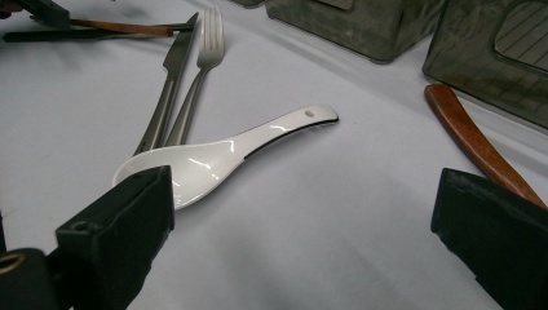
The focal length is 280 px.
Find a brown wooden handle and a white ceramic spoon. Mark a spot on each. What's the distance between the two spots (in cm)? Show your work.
Brown wooden handle: at (472, 142), depth ~ 15.1 cm
White ceramic spoon: at (202, 163), depth ~ 15.7 cm
Difference across the image ~ 14.8 cm
Depth difference = 15.7 - 15.1 = 0.6 cm
Total distance = sqrt(difference across the image**2 + depth difference**2) = sqrt(14.8**2 + 0.6**2) = 14.8 cm
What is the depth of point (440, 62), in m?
0.18
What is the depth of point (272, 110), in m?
0.20
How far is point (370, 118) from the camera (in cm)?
17.9
